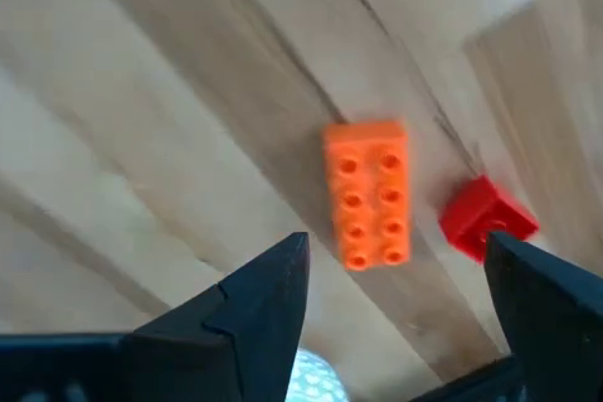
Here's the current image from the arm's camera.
Q: Nudge the small red block at (487, 217) a little leftward in the picture: are the orange block at (365, 195) and the small red block at (487, 217) then closer together or further apart?
A: Closer together.
Q: To list the small red block at (487, 217) after the orange block at (365, 195) when naming things across the image from one edge to the other, which edge, left or right, do you begin at?
A: Left.
